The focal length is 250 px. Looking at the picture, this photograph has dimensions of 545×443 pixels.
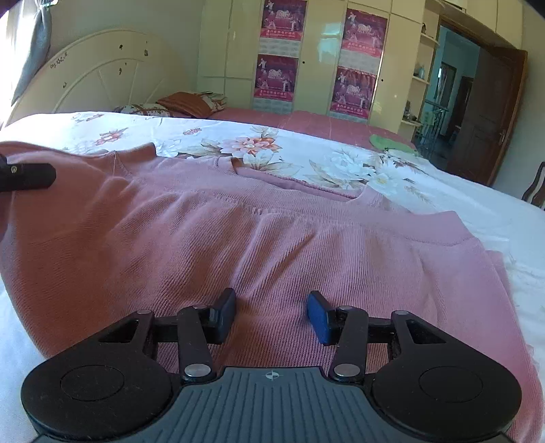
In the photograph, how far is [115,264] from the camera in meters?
0.138

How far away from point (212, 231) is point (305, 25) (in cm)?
245.7

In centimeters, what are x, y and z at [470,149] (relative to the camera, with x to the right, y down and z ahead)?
(243.7, -106.1, 229.9)

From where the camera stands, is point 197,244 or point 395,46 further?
point 395,46

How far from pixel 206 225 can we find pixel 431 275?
7.52 inches

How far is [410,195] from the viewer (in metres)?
0.318

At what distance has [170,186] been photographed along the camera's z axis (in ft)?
0.788

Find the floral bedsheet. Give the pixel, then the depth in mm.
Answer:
(425,181), 363 mm

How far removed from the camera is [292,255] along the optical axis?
17.9 cm

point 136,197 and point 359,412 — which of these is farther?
point 136,197

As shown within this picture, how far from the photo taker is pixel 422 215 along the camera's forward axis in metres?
0.259

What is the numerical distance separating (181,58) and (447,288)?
2.390 meters

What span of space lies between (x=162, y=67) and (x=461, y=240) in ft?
6.863

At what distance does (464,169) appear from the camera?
7.943ft

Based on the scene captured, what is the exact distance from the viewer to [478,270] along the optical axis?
0.622 ft

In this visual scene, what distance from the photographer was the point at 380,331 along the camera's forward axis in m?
0.084

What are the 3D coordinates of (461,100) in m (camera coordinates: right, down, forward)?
(3.699, -2.659, 3.424)

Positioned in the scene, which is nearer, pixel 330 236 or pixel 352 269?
pixel 352 269
